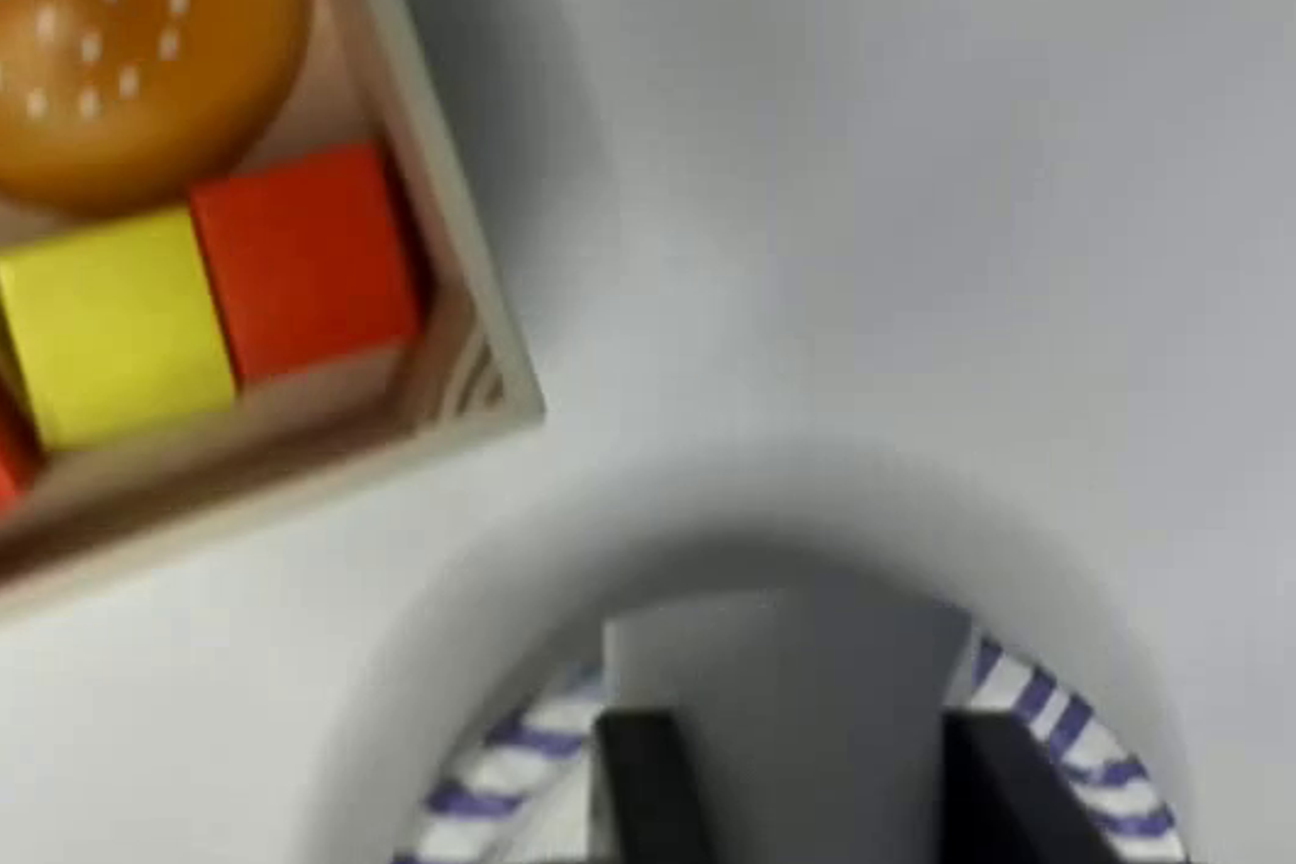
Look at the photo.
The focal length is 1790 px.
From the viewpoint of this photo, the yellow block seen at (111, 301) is 26.4 centimetres away.
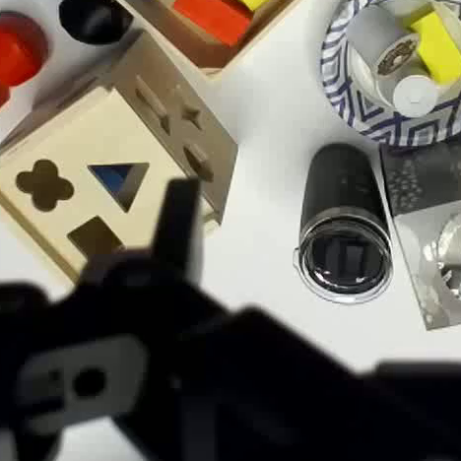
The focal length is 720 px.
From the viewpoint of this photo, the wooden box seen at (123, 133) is 54.0 centimetres away.
